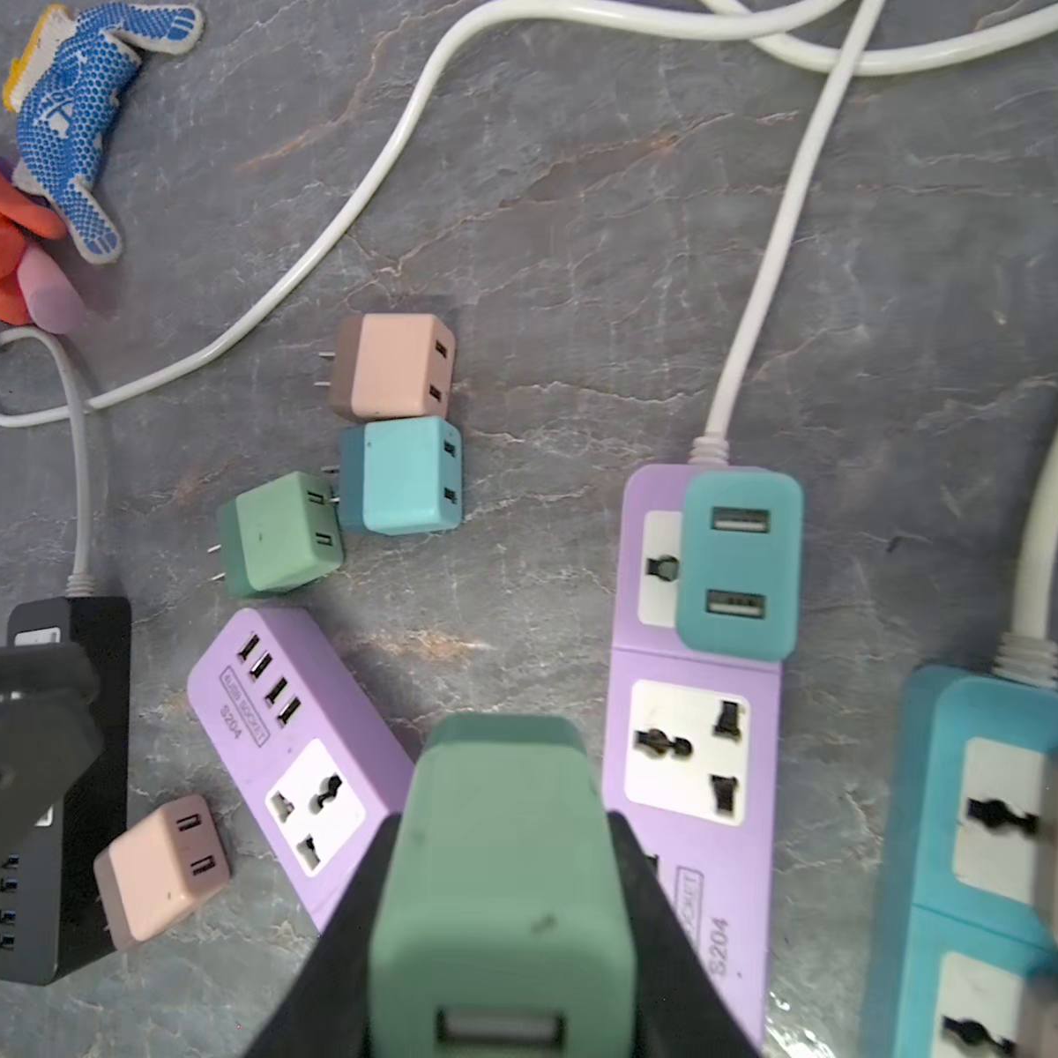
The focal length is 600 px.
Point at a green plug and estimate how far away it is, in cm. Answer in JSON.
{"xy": [502, 949], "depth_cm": 5.6}
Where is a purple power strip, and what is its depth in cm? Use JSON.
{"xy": [273, 692], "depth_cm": 23.7}
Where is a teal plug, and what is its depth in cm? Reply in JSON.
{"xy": [744, 509], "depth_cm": 13.8}
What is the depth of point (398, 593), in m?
0.255
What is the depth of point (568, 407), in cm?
23.9
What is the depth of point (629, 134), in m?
0.246
